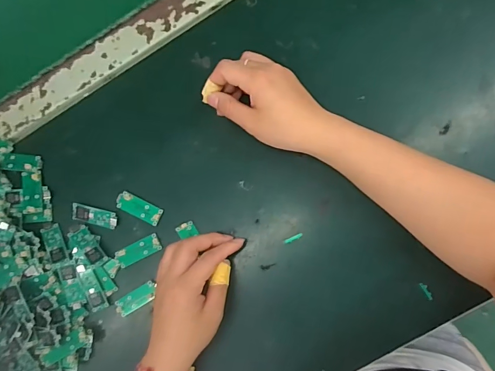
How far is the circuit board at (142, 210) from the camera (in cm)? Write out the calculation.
Edge pixels: (117, 197), (160, 219)
True size: about 5.2 cm
Apparent size = sqrt((160 - 117)^2 + (219 - 197)^2) = 48 px
Focal length: about 370 px
Distance from the camera = focal length * true size / apparent size = 370 * 5.2 / 48 = 40.1 cm
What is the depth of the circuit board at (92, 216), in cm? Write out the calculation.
Edge pixels: (72, 211), (117, 221)
True size: about 5.1 cm
Apparent size = sqrt((117 - 72)^2 + (221 - 211)^2) = 46 px
Distance from the camera = focal length * true size / apparent size = 370 * 5.1 / 46 = 41.0 cm
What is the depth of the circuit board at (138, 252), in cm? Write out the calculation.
Edge pixels: (117, 261), (159, 240)
True size: about 5.1 cm
Apparent size = sqrt((159 - 117)^2 + (261 - 240)^2) = 47 px
Distance from the camera = focal length * true size / apparent size = 370 * 5.1 / 47 = 40.1 cm
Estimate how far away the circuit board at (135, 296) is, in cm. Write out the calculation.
Edge pixels: (116, 310), (155, 286)
True size: about 5.0 cm
Apparent size = sqrt((155 - 116)^2 + (310 - 286)^2) = 46 px
Distance from the camera = focal length * true size / apparent size = 370 * 5.0 / 46 = 40.2 cm
